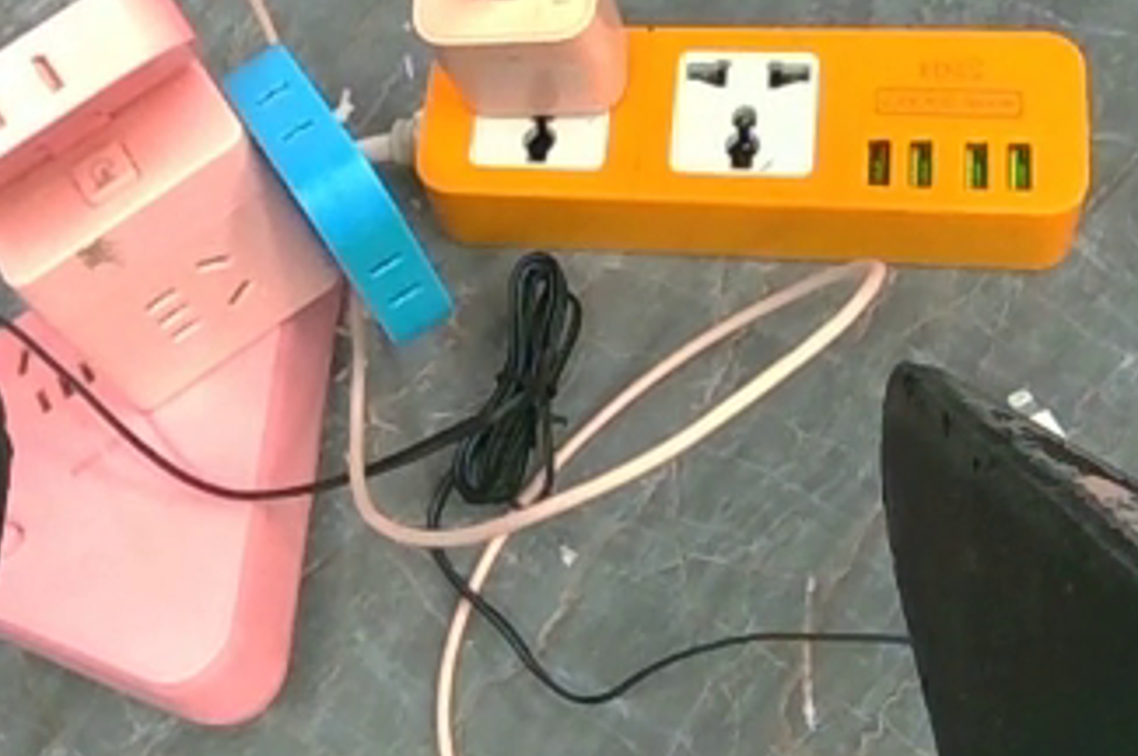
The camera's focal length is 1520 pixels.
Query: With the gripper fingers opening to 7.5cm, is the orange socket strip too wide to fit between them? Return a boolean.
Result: False
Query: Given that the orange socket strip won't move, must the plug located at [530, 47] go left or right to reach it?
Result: Right.
